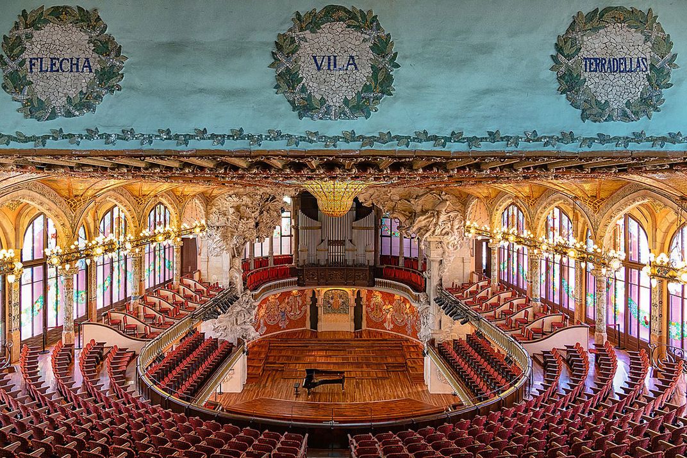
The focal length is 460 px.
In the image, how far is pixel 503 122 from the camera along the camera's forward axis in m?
5.02

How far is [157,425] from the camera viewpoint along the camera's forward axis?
10.4m

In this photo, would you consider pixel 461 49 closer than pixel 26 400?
Yes

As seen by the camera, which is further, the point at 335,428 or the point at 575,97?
the point at 335,428

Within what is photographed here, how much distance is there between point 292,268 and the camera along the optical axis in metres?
27.5

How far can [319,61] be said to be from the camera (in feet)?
16.6

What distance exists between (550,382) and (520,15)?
1179cm

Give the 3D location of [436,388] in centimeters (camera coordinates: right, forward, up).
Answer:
(425, 2119, -727)

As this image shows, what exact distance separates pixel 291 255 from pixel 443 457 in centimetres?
2071

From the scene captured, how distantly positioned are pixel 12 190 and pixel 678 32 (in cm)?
1586

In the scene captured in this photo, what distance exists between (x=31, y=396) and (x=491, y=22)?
13862 mm

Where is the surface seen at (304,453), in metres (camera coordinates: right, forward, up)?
(-0.88, 10.37, -5.02)

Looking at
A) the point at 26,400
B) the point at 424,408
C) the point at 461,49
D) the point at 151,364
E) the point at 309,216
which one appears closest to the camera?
the point at 461,49

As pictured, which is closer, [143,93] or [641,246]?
[143,93]

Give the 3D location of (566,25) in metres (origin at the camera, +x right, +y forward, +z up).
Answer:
(2.38, 4.95, 2.16)

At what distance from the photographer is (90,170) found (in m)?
6.54

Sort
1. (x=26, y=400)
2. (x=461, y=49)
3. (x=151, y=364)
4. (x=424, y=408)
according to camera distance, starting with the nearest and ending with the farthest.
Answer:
(x=461, y=49) < (x=26, y=400) < (x=151, y=364) < (x=424, y=408)

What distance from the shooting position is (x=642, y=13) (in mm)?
4930

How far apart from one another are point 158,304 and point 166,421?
1152 cm

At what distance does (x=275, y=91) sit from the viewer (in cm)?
505

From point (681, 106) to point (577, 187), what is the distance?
12471 millimetres

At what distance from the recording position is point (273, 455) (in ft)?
29.1

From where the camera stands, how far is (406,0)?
193 inches
